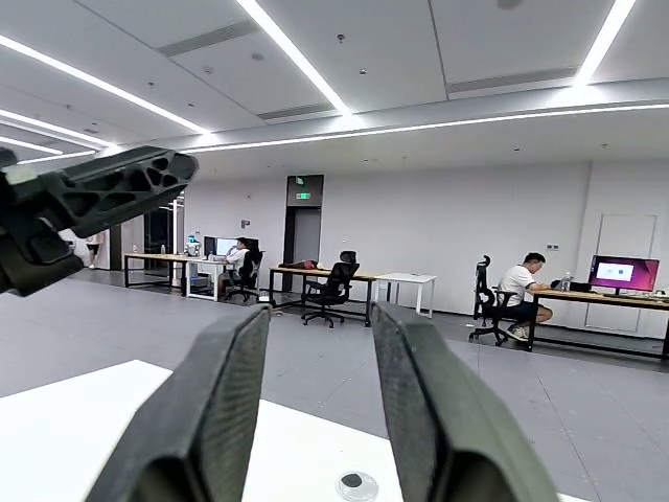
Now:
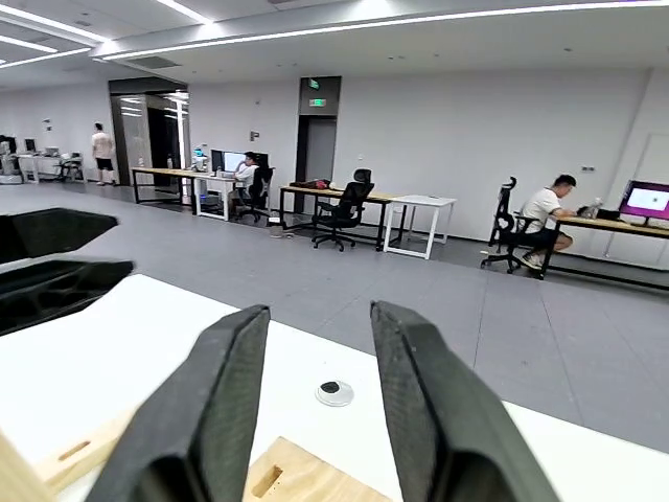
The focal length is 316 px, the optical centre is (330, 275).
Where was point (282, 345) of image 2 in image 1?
[295, 434]
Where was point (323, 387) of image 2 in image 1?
[344, 480]
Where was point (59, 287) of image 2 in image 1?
hidden
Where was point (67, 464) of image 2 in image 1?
out of view
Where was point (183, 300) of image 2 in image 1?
hidden
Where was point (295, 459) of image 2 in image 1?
out of view
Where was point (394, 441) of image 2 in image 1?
on the gripper
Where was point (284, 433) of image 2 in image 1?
out of view
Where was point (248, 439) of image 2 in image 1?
on the gripper
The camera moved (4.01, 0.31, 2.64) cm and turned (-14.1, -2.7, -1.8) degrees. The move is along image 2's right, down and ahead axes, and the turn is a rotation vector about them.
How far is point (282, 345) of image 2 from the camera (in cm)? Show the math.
Match in image 1: (295, 434)
Lens distortion: small
Without the rotation = (295, 434) rotated by (14.1, 2.7, 1.8) degrees = (309, 344)
Parallax in x = 309 − 282 = 27 px
Pixels from centre = 309 − 330 = -21 px
Depth = (focal length × move right − pixels from centre × move ahead) ÷ parallax = (316 × 4.01 − (-21) × 2.64) ÷ 27 = (1267.16 − (-55.44)) ÷ 27 = 1322.6 ÷ 27 = 49.0 cm
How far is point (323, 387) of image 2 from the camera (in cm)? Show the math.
Match in image 1: (344, 480)
Lens distortion: small
Without the rotation = (344, 480) rotated by (14.1, 2.7, 1.8) degrees = (352, 384)
Parallax in x = 352 − 323 = 29 px
Pixels from centre = 352 − 330 = 22 px
Depth = (focal length × move right − pixels from centre × move ahead) ÷ parallax = (316 × 4.01 − 22 × 2.64) ÷ 29 = (1267.16 − 58.08) ÷ 29 = 1209.08 ÷ 29 = 41.7 cm
